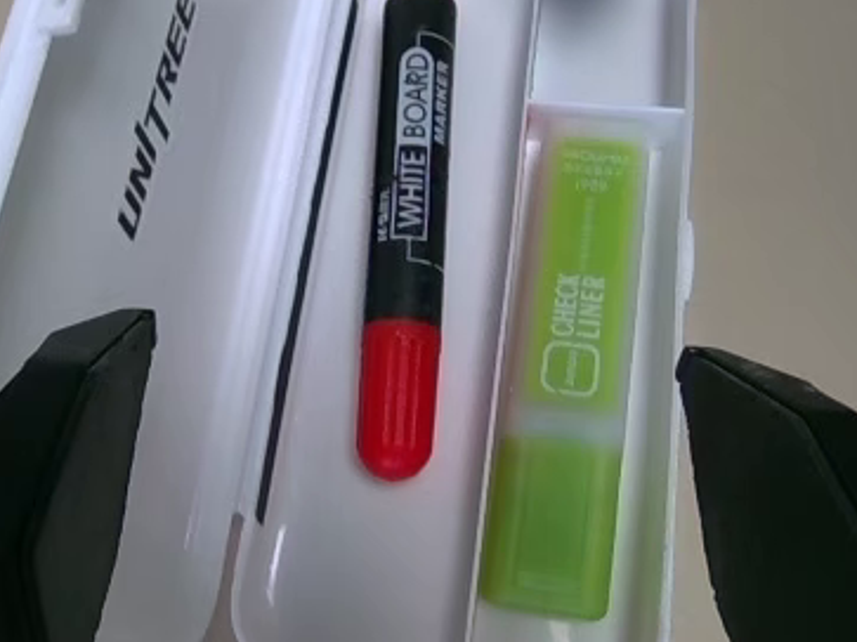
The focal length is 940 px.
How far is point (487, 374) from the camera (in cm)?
21.0
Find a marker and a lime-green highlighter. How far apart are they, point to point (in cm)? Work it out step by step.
Marker: at (404, 279), depth ≈ 20.7 cm
Lime-green highlighter: at (560, 426), depth ≈ 19.3 cm
Difference across the image ≈ 4.4 cm
Depth difference = 20.7 − 19.3 = 1.4 cm
Straight-line distance = √(difference across the image² + depth difference²) = √(4.4² + 1.4²) = 4.6 cm
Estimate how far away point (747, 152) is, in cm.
22.5
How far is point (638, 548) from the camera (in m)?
0.19
